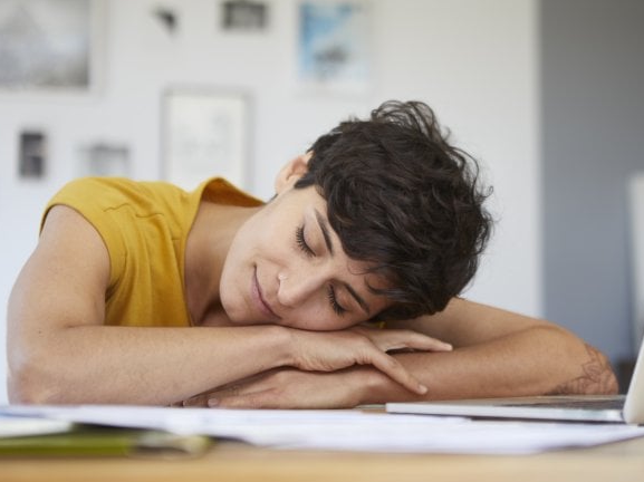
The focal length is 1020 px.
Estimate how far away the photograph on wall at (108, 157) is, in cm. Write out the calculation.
Endpoints: (79, 158), (130, 159)
True size ~ 20.4 cm
Apparent size = sqrt((130 - 79)**2 + (159 - 158)**2) = 51 px
Distance = focal length * true size / apparent size = 1020 * 20.4 / 51 = 408.0 cm
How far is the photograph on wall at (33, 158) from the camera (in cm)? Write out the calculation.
Endpoints: (32, 130), (31, 179)
True size ~ 19.1 cm
Apparent size = sqrt((32 - 31)**2 + (179 - 130)**2) = 49 px
Distance = focal length * true size / apparent size = 1020 * 19.1 / 49 = 397.6 cm
